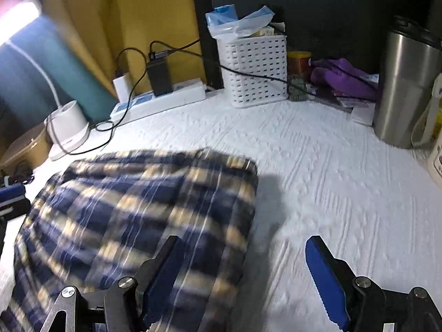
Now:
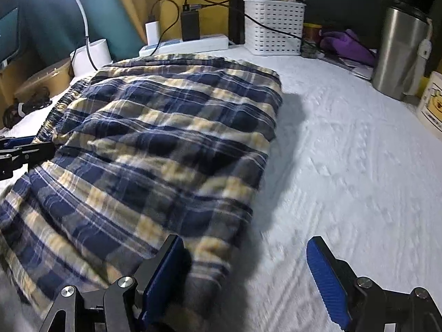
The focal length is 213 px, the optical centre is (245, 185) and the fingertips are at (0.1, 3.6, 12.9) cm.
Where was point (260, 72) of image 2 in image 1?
[229, 168]
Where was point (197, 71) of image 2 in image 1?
[154, 176]
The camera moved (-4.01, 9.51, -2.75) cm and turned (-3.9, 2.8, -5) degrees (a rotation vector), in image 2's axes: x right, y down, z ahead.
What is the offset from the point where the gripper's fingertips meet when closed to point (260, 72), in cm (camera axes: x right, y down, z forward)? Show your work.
In image 1: (229, 168)
Lens distortion: too large to triangulate
Depth ≈ 21.2 cm
Right of the camera ≈ 1.7 cm
Down from the camera ≈ -12.5 cm
From the fingertips = (right, down, depth) − fingertips = (1.7, -12.5, 21.2) − (0.1, 3.6, 12.9) = (1.6, -16.1, 8.3) cm
If I closed now, would that point be between the fingertips? no
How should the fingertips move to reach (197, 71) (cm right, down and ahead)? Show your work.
In image 1: (154, 176)
Lens distortion: too large to triangulate
Depth ≈ 19.8 cm
Right of the camera ≈ -5.1 cm
Down from the camera ≈ -12.0 cm
From the fingertips = (right, down, depth) − fingertips = (-5.1, -12.0, 19.8) − (0.1, 3.6, 12.9) = (-5.2, -15.6, 6.9) cm
If I closed now, would that point be between the fingertips? no
